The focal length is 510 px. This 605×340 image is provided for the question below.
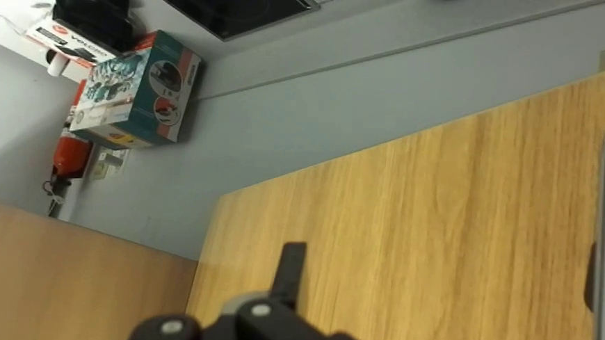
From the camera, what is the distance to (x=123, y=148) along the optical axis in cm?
142.3

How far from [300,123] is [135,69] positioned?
0.45 metres

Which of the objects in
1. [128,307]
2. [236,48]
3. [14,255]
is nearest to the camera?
[14,255]

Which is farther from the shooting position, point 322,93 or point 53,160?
point 53,160

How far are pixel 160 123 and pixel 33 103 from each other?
58.1cm

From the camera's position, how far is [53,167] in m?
1.64

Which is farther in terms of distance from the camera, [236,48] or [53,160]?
[53,160]

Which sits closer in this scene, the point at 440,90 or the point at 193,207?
the point at 440,90

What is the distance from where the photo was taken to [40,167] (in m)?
1.62

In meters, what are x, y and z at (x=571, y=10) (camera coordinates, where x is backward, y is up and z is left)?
(-0.746, 0.239, -0.402)

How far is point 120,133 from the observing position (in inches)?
50.27

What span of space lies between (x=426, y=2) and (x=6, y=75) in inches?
48.74

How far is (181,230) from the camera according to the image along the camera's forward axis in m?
1.22

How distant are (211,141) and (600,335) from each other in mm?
1166

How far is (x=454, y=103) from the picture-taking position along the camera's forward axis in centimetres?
82.8

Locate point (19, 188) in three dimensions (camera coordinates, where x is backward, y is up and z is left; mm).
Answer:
(-1577, -58, 832)

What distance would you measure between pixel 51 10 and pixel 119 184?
0.47 metres

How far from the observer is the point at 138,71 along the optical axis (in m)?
1.24

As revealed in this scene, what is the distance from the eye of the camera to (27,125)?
1.59 m

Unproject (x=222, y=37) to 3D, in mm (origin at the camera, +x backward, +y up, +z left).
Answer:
(-1261, 316, 190)

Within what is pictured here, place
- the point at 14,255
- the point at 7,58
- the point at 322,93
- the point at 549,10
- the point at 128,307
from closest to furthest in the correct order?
the point at 14,255
the point at 128,307
the point at 549,10
the point at 322,93
the point at 7,58

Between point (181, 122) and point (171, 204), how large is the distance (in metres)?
0.20

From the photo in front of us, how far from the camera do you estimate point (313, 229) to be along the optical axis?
14.89 inches
